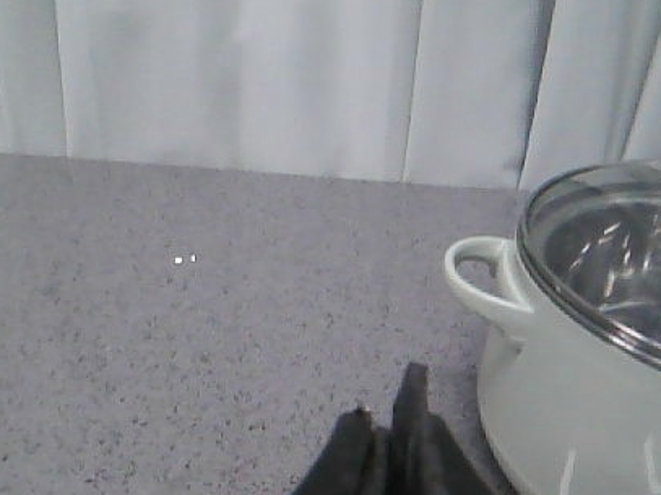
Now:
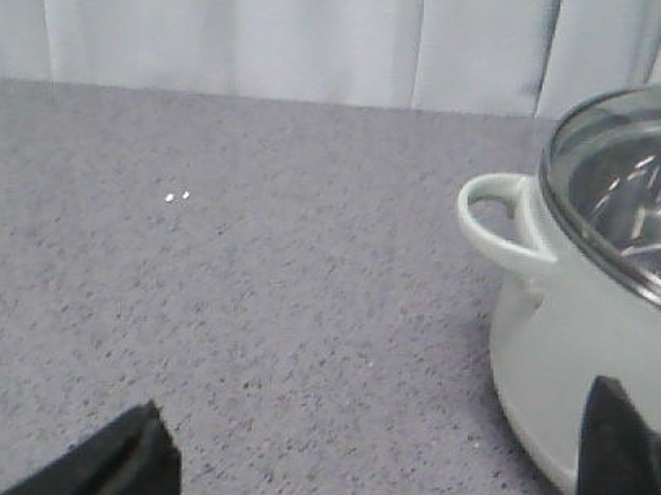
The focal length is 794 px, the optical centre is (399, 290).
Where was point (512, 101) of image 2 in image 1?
[497, 175]
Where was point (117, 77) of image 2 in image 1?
[129, 150]
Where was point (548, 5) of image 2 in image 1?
[528, 91]
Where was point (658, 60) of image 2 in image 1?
[630, 141]
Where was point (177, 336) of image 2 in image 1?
[187, 385]
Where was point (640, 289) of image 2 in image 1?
[609, 336]
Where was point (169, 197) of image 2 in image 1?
[178, 260]
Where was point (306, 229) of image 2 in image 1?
[305, 290]
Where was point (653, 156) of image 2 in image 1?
[620, 223]
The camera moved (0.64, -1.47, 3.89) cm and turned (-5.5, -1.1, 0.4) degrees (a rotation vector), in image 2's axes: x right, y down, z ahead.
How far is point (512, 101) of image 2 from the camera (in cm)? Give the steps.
Same point in image 1: (497, 175)
Lens distortion: small
With the camera's turn undone = (497, 175) rotated by (5.5, 1.1, -0.4) degrees = (513, 95)
Parallax in y = 95 − 101 = -6 px, too small to triangulate
Depth by eye ≈ 73.0 cm
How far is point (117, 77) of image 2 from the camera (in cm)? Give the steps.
Same point in image 1: (129, 150)
Lens distortion: small
With the camera's turn undone = (129, 150) rotated by (5.5, 1.1, -0.4) degrees = (139, 73)
Parallax in x = 139 − 117 = 22 px
Pixels from centre = 139 − 399 = -260 px
Depth = (focal length × move right − pixels from centre × move ahead) ÷ parallax = (794 × 0.64 − (-260) × 3.89) ÷ 22 = (508.16 − (-1011.4)) ÷ 22 = 1519.56 ÷ 22 = 69.1 cm
